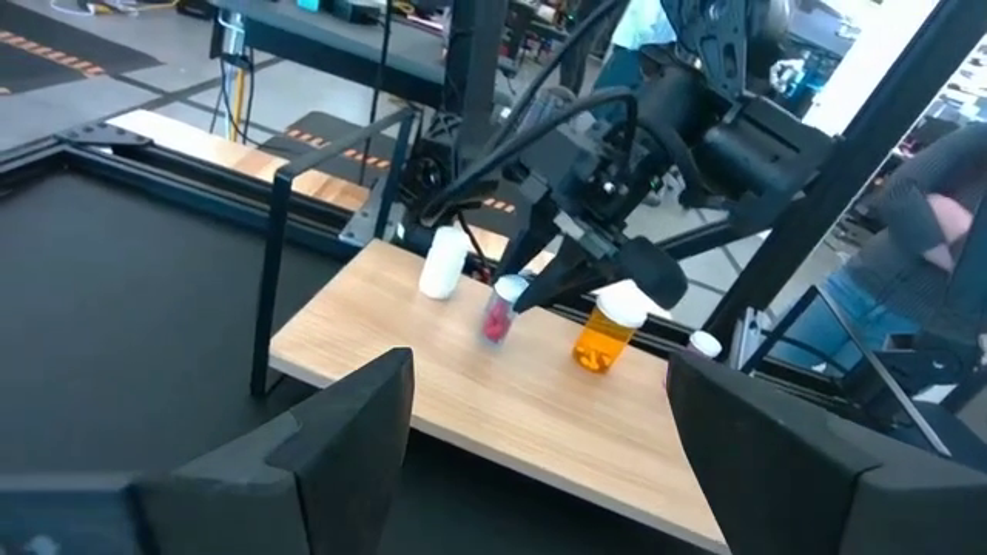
Relative to the hand, does the white cap at (622, 301) fall on the left or right?
=> Right.
Is the white bottle at (451, 244) positioned less than 79 cm from the arm's fingertips? (Y/N)
=> Y.
